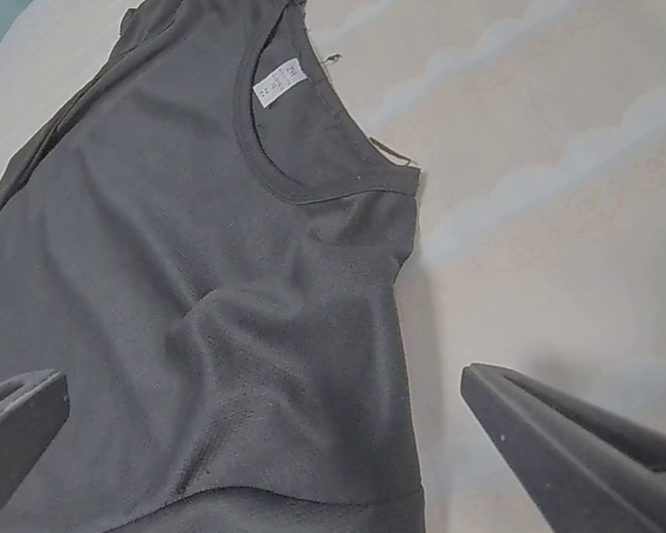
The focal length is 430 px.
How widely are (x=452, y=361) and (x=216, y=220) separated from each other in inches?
5.34

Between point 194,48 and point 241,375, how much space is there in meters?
0.262

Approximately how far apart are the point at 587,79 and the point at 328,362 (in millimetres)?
153

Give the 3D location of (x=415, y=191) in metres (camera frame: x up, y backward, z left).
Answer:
(0.030, -0.180, -0.035)

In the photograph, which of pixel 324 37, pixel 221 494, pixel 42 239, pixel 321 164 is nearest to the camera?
pixel 221 494

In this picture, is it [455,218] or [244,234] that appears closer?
[455,218]

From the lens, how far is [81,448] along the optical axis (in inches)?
7.85

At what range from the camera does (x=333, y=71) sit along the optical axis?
0.756ft

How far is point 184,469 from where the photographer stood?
0.168 m

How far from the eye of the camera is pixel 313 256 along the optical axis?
0.603ft

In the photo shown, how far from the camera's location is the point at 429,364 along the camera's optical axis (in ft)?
0.513

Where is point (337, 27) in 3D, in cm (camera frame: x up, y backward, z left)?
(14.5, -24.2, -0.7)

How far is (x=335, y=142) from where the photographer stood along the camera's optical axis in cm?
20.7

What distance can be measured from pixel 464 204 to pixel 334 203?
0.182ft

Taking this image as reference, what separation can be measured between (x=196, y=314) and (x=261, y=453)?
72mm

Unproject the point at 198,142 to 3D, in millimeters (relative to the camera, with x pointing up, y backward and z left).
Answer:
(76, -254, 84)

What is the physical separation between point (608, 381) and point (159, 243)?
8.53 inches

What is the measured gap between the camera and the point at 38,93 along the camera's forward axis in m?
0.499

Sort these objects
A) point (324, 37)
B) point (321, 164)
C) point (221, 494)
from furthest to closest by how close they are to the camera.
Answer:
point (324, 37), point (321, 164), point (221, 494)

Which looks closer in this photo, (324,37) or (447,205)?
(447,205)

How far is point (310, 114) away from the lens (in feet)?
0.724

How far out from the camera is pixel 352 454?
0.145 meters
